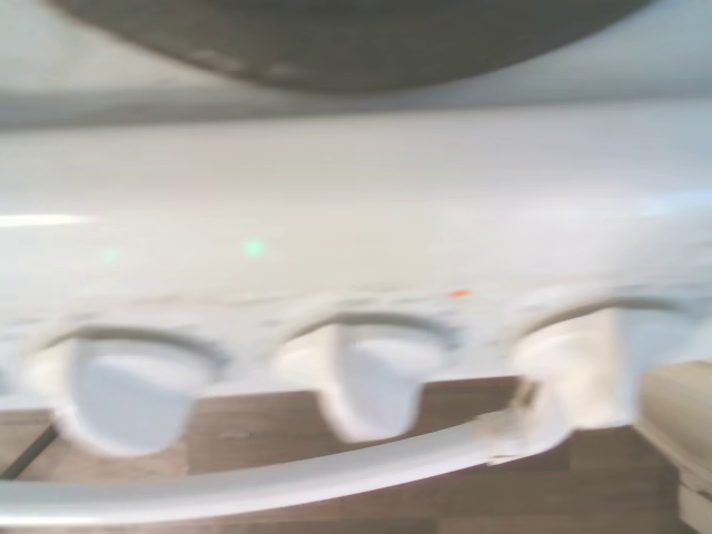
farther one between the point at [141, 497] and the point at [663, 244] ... the point at [141, 497]
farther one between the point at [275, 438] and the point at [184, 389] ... the point at [275, 438]
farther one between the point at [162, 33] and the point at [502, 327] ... the point at [502, 327]
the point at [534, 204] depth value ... 14.4 centimeters
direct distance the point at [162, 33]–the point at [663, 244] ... 12.1 centimeters
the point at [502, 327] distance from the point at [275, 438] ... 92.8 centimeters
